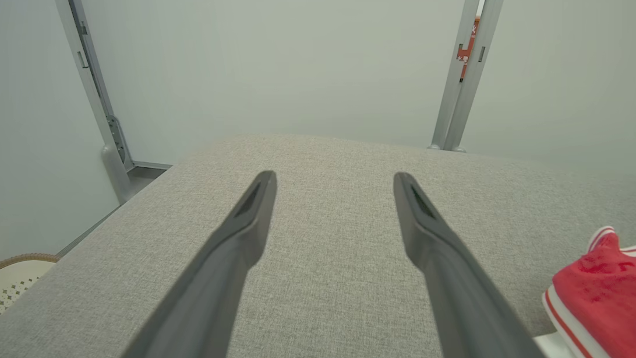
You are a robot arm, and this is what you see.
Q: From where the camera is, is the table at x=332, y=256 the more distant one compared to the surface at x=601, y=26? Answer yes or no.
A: no
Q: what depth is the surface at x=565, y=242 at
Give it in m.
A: 0.272 m
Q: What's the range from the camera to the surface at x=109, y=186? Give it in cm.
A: 72.2 cm
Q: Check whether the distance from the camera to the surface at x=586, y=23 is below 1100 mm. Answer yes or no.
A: yes
